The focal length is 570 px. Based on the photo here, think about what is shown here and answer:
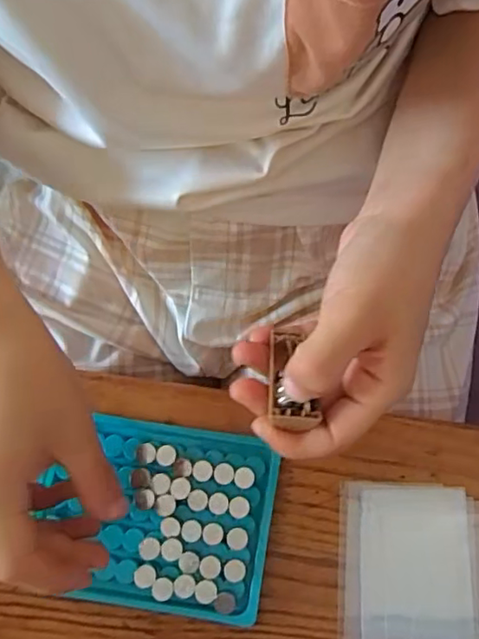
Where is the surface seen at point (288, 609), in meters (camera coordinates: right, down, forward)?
(0.027, 0.154, 0.304)

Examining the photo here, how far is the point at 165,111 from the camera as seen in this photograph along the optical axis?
0.957 ft

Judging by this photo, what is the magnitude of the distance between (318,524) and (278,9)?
25.4 centimetres

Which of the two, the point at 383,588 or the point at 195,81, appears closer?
the point at 195,81

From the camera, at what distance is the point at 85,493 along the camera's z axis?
0.904 feet

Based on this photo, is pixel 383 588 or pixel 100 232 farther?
pixel 100 232

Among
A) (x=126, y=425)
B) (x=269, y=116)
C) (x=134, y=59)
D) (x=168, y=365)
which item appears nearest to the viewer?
(x=134, y=59)

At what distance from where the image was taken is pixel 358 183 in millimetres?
324

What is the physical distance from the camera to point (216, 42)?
0.225 metres

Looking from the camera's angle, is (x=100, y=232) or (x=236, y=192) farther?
(x=100, y=232)

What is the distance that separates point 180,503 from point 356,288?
0.168 m

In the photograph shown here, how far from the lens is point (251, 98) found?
287mm

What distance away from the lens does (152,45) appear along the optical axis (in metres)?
0.244

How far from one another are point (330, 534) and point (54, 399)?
0.163 m

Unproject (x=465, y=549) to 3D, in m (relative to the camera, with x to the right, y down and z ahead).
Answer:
(0.124, 0.126, 0.302)

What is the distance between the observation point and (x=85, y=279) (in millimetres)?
379

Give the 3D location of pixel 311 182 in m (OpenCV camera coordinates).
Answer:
(0.042, -0.080, 0.327)

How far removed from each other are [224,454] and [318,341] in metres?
0.133

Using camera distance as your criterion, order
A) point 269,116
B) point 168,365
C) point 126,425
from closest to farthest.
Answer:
point 269,116
point 126,425
point 168,365

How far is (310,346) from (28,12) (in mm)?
166

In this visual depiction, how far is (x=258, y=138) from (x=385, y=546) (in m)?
0.231

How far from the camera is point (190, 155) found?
0.304m

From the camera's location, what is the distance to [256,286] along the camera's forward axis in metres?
0.363
